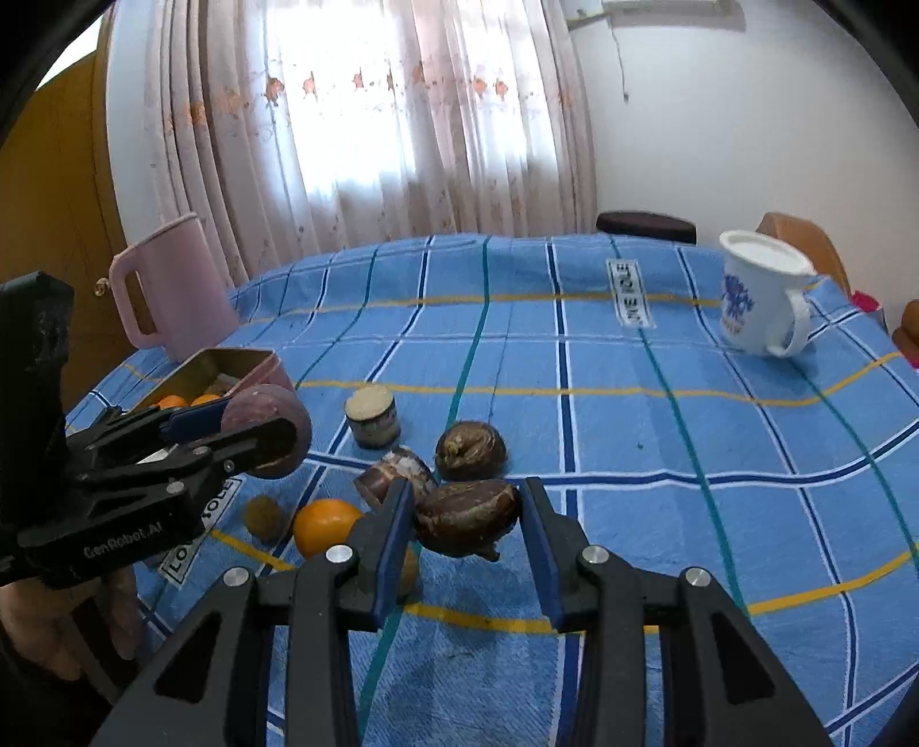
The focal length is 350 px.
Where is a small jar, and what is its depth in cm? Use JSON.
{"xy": [371, 416], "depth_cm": 20.8}
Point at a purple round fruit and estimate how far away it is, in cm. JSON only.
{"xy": [257, 403], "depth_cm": 14.6}
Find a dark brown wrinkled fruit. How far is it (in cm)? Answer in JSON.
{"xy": [460, 520], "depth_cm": 10.2}
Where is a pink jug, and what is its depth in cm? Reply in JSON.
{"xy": [183, 289], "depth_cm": 38.1}
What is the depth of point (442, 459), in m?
0.185
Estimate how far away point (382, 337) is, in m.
0.345
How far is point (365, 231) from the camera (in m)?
1.203
